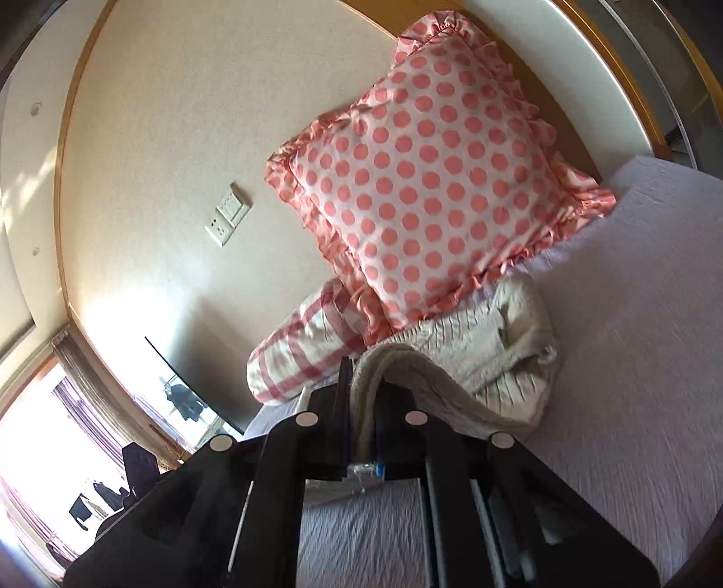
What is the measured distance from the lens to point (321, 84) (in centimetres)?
44.3

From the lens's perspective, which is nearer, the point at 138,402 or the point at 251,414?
the point at 251,414

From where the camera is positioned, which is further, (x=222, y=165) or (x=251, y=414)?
(x=251, y=414)

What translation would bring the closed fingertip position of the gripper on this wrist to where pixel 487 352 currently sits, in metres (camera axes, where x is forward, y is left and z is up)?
(0.162, -0.144, -0.030)

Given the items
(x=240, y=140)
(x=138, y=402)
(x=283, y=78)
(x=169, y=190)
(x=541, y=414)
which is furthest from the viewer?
(x=138, y=402)

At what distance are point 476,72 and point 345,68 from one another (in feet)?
0.84

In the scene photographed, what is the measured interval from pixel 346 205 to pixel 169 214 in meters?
0.64

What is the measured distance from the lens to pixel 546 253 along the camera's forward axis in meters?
0.35

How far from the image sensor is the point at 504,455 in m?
0.06

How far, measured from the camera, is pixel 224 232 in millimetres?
686

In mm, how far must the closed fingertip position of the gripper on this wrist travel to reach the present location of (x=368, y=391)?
36

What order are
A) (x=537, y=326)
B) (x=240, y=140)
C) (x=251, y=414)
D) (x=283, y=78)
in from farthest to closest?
(x=251, y=414)
(x=240, y=140)
(x=283, y=78)
(x=537, y=326)

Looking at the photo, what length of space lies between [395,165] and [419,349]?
291 millimetres

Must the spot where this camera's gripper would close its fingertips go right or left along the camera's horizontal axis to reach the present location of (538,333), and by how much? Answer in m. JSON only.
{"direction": "right", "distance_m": 0.166}

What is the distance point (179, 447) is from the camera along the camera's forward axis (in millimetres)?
2205

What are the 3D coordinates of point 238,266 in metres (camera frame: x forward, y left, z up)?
(0.734, 0.346, 0.079)

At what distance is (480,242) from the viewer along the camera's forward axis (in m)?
0.40

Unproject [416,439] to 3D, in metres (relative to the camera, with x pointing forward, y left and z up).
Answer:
(0.071, -0.016, -0.041)

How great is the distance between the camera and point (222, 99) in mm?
492

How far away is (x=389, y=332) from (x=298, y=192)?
33.6 centimetres

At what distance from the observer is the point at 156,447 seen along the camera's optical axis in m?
2.28

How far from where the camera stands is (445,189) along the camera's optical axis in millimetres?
394

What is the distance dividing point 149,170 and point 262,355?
70.2 cm

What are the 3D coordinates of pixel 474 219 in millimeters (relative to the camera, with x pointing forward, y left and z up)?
(395, -176, 116)

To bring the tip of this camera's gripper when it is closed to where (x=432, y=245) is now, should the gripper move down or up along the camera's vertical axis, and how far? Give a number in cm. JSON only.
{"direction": "up", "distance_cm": 11.4}

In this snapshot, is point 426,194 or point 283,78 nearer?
point 426,194

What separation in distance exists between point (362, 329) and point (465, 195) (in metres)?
0.31
